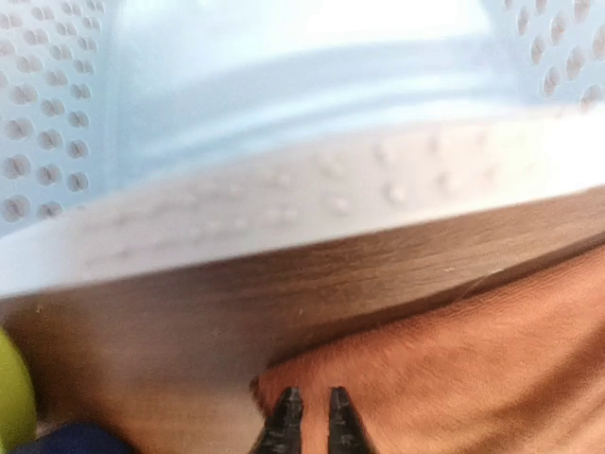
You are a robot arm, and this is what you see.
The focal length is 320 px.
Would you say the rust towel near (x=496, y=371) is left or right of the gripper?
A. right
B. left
A.
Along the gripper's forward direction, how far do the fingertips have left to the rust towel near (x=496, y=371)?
0.015 metres.
